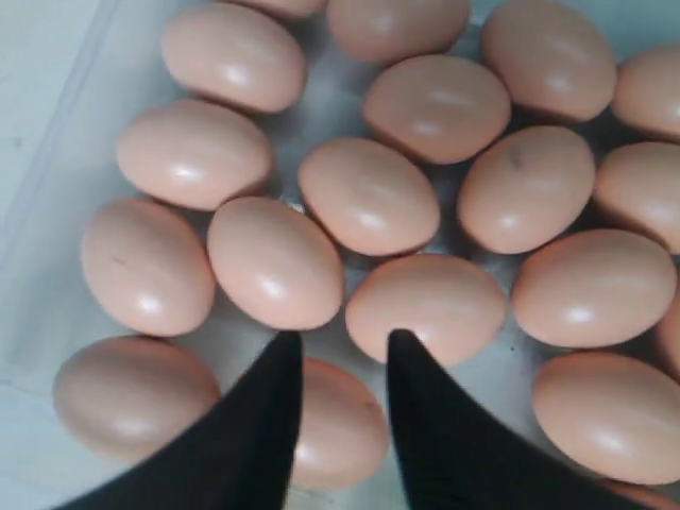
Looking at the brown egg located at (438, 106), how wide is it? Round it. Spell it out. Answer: Five centimetres.
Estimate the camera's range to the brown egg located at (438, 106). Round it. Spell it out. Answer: Nineteen centimetres.
